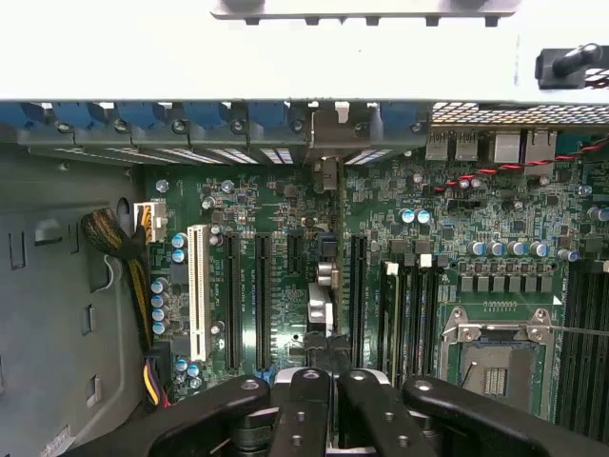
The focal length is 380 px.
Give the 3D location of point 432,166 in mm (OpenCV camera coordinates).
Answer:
(82, -43, 237)

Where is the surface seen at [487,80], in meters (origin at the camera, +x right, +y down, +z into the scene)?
(0.043, -0.036, 0.087)

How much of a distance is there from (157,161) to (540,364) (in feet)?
0.91

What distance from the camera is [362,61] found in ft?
0.28

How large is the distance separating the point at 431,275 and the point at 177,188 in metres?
0.17

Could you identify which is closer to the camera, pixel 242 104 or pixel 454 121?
pixel 242 104

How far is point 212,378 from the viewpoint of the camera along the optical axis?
0.830 ft

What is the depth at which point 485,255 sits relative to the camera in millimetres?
243

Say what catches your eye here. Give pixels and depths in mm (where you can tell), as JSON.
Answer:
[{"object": "CPU socket", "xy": [494, 351], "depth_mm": 248}, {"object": "gpu", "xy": [340, 238]}]

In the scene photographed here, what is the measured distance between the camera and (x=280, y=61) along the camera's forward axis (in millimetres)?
87

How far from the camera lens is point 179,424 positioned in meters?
0.08

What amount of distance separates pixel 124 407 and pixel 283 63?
226 millimetres

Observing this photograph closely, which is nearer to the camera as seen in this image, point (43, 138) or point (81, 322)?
point (43, 138)

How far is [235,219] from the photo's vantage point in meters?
0.24

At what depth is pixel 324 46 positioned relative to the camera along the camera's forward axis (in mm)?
86

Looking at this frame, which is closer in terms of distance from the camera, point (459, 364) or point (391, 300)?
point (391, 300)

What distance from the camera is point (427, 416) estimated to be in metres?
0.10

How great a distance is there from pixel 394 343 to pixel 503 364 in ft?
0.25
